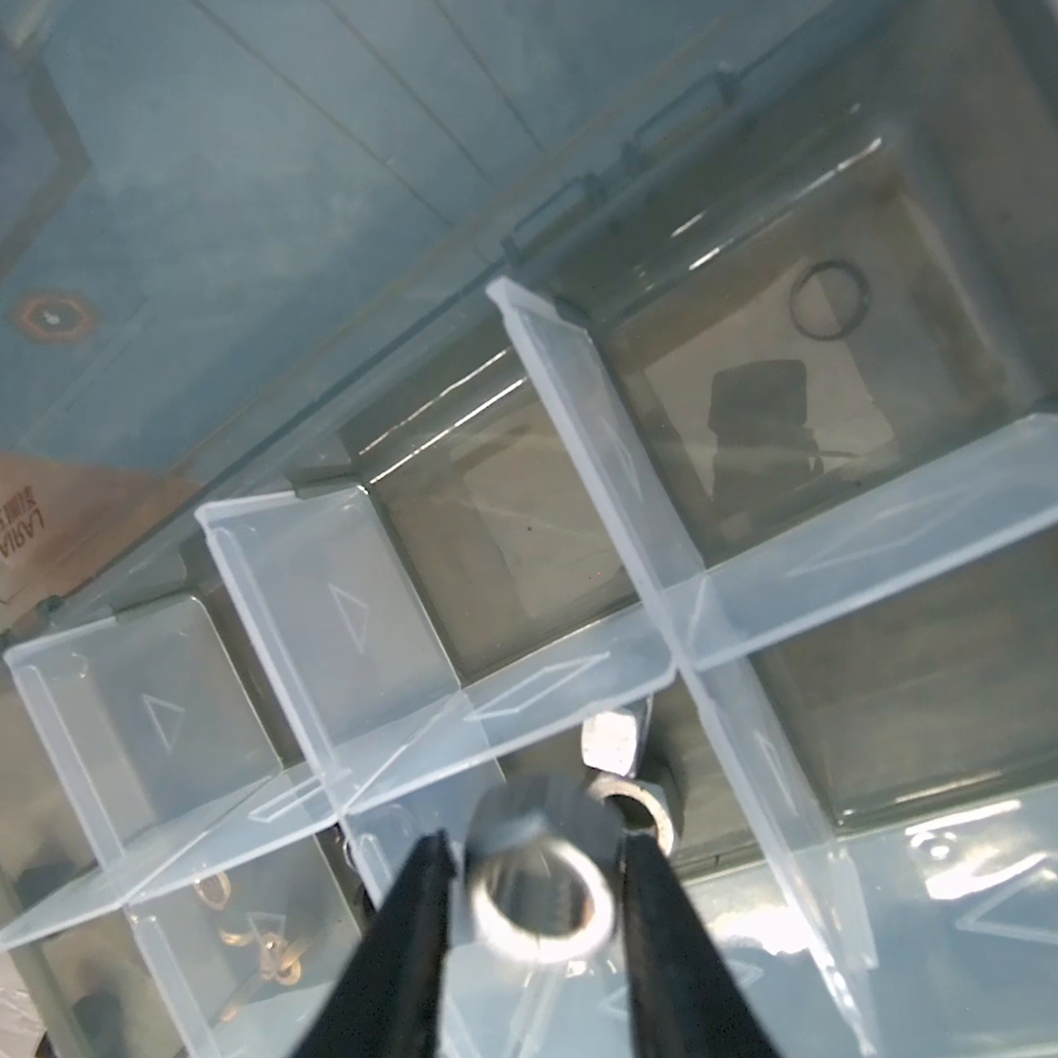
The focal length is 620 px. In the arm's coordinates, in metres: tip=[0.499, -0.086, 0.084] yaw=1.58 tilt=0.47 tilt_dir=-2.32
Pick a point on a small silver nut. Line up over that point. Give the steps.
Small silver nut: at (648, 804)
Going straight down, the gripper lands at: (528, 869)
Offset right in the image ≈ 0.011 m
Offset up in the image ≈ -0.020 m (as if seen from straight overhead; perspective puts the point's pixel above the landing spot)
Image right, in the arm's axes = (cos(yaw), sin(yaw)) = (cos(1.58), sin(1.58)) = (-0.009, 1.000)
Image up, in the arm's axes = (-sin(yaw), cos(yaw)) = (-1.000, -0.009)
Move = offset right × image right + offset up × image up = 0.011 × (-0.009, 1.000) + (-0.020) × (-1.000, -0.009) = (0.020, 0.011) m
Goal = tip + move = (0.499, -0.086) + (0.020, 0.011) = (0.519, -0.075) m
Distance to move = √(0.020² + 0.011²) = 0.023 m
Lined up already (within 0.02 m)? 0.023 ≥ 0.02, so no
